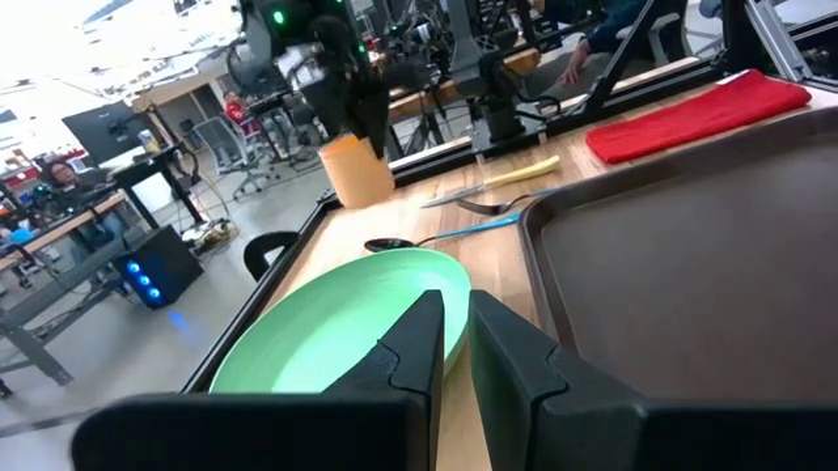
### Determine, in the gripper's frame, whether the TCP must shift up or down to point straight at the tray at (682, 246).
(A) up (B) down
B

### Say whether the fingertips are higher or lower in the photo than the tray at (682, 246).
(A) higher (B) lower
B

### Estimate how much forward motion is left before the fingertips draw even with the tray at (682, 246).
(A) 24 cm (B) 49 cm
A

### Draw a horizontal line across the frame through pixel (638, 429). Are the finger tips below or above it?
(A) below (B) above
B

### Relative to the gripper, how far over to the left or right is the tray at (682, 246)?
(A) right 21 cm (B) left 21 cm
A

